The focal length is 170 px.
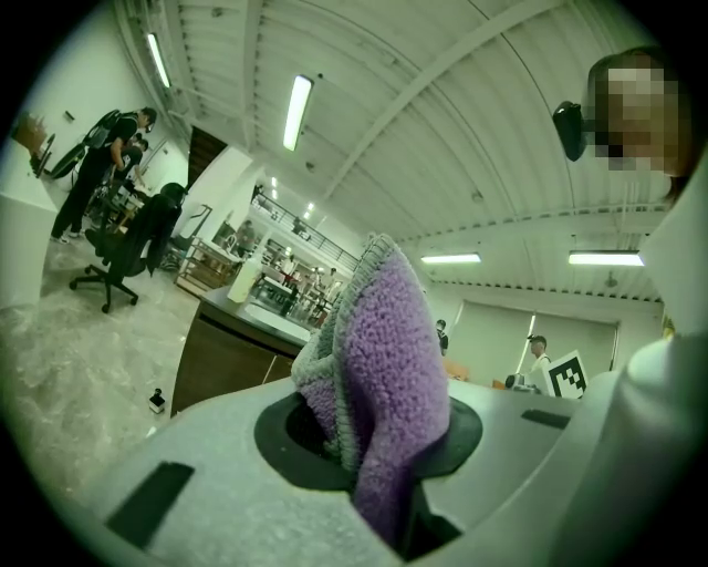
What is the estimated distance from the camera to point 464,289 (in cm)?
411.0

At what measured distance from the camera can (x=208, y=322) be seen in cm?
54.9

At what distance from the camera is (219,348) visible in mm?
574

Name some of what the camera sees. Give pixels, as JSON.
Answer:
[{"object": "cloth", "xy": [387, 377]}]

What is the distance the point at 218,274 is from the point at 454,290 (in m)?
5.362

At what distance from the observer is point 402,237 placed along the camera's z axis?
146.58 inches

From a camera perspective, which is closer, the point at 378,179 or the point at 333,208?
the point at 378,179

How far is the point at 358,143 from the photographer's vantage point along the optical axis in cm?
174.1

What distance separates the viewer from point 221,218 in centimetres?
254.4

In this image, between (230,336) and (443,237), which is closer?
(230,336)

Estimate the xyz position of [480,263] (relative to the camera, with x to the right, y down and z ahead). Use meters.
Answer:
(2.376, -0.424, 2.904)

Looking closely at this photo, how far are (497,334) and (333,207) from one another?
185.29 inches

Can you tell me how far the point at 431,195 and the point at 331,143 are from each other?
5.572ft

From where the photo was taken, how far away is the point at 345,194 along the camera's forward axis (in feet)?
10.513

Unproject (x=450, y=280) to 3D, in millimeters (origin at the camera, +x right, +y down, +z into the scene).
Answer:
(2531, -102, 4389)

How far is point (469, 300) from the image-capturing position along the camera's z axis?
3.919m

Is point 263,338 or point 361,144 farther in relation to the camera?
point 361,144

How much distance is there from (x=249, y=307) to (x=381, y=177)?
2.516m
